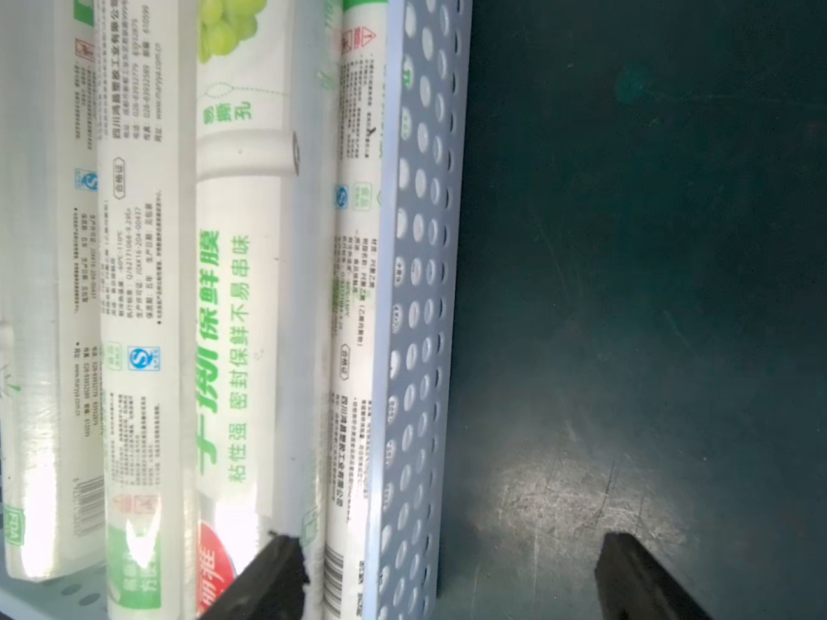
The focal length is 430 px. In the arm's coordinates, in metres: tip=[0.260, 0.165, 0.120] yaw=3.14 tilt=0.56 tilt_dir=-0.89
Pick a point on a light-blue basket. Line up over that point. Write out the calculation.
Light-blue basket: pixel (62, 610)
Where the gripper would land: (536, 434)
Error right in the image ≈ -0.216 m
Error up in the image ≈ -0.084 m
Image right, in the arm's axes = (cos(yaw), sin(yaw)) = (cos(3.14), sin(3.14)) = (-1.000, 0.002)
Image up, in the arm's axes = (-sin(yaw), cos(yaw)) = (-0.002, -1.000)
Move = error right * image right + error up * image up = -0.216 * (-1.000, 0.002) + (-0.084) * (-0.002, -1.000) = (0.216, 0.084) m
Goal = tip + move = (0.260, 0.165) + (0.216, 0.084) = (0.476, 0.249) m
Distance to move = sqrt(0.216^2 + 0.084^2) = 0.232 m
Already lined up (within 0.02 m)? 0.232 >= 0.02, so no
